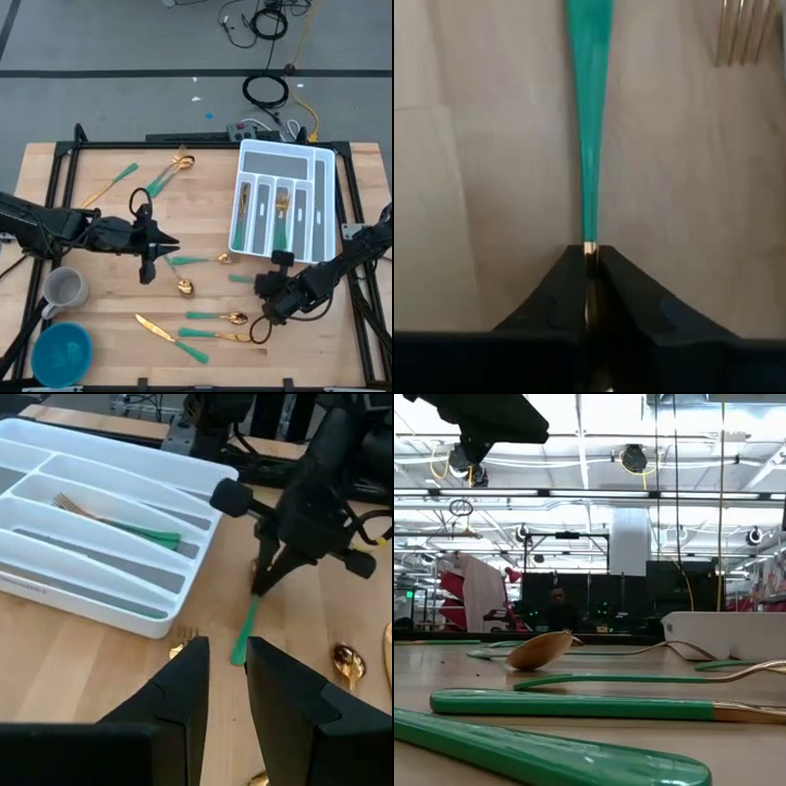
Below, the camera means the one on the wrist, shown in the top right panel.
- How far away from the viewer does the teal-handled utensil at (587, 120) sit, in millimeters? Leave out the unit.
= 111
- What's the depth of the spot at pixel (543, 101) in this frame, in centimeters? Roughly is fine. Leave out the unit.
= 11
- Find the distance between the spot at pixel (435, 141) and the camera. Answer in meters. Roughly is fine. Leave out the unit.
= 0.10
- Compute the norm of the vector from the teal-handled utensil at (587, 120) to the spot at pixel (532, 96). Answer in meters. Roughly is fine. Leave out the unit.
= 0.02
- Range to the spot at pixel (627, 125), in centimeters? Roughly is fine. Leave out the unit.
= 12
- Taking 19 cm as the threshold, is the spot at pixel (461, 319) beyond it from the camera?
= no
